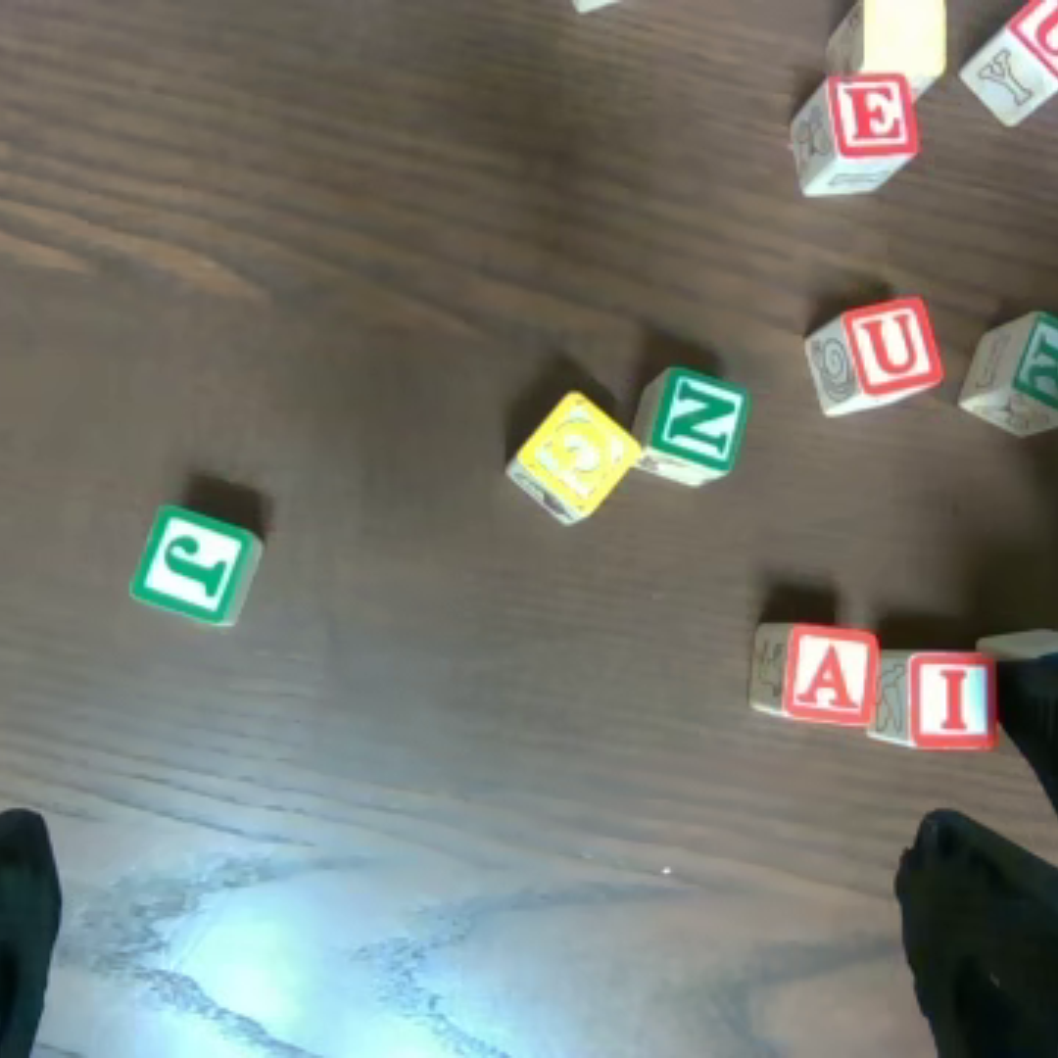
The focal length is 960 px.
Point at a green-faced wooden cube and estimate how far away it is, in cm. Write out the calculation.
Position in the image: (201, 559)
Edge pixels: (144, 548), (247, 584)
Apparent size = sqrt((247 - 144)**2 + (584 - 548)**2) = 109 px
True size ~ 3.3 cm
Distance from the camera = focal length * true size / apparent size = 960 * 3.3 / 109 = 29.1 cm
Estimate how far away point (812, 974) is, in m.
0.326
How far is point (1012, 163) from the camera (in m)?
0.363
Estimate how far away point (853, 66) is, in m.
0.340
